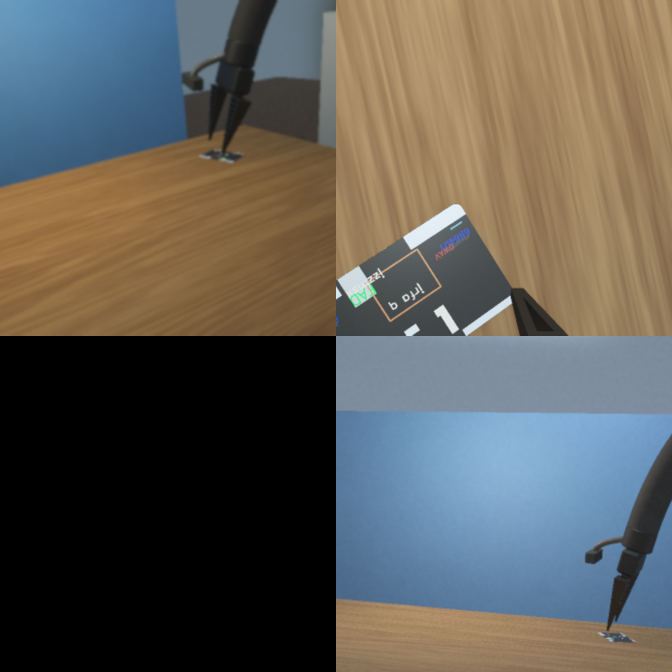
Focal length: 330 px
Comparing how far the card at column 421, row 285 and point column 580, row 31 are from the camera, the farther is point column 580, row 31.
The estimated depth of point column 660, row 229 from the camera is 182 millimetres.
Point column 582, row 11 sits 175 millimetres from the camera.
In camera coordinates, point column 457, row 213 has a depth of 153 millimetres.
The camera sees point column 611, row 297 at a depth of 174 millimetres.
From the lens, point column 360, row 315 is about 139 millimetres away.
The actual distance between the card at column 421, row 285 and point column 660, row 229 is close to 122 millimetres.
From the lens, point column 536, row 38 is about 167 millimetres away.
